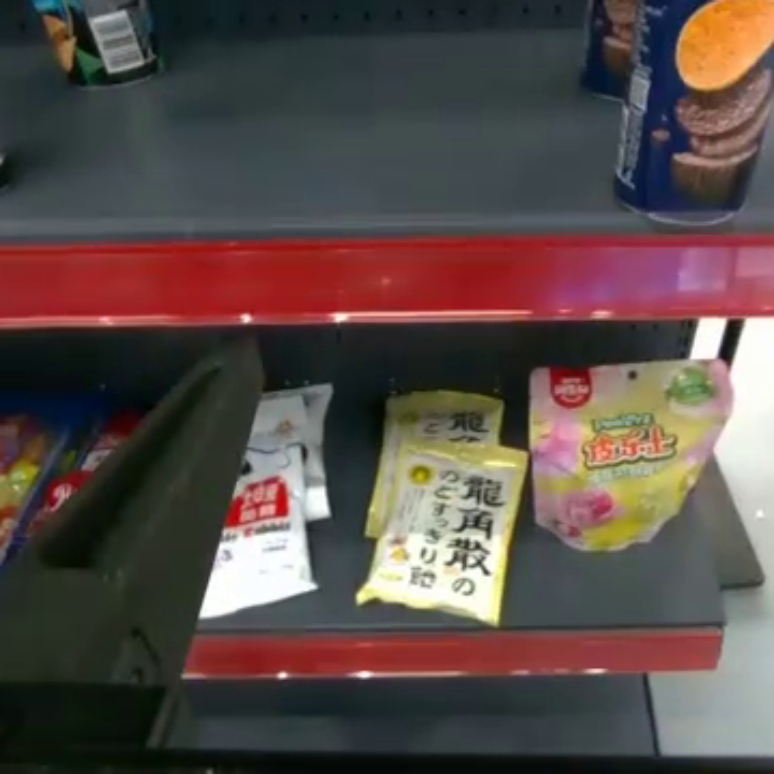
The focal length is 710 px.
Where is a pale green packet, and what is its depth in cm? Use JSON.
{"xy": [626, 450], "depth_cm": 61.4}
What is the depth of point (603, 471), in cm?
62.6
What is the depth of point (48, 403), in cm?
80.1
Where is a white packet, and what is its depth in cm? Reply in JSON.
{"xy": [265, 527], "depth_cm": 67.7}
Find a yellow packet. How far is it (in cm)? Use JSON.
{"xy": [443, 517], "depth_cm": 69.3}
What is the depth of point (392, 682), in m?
1.004
